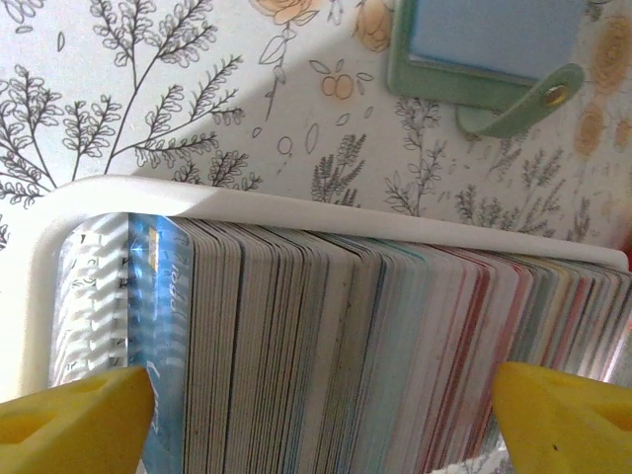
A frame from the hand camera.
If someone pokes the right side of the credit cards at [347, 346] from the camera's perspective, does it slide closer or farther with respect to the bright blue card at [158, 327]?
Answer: closer
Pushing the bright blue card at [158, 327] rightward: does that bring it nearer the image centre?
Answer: yes
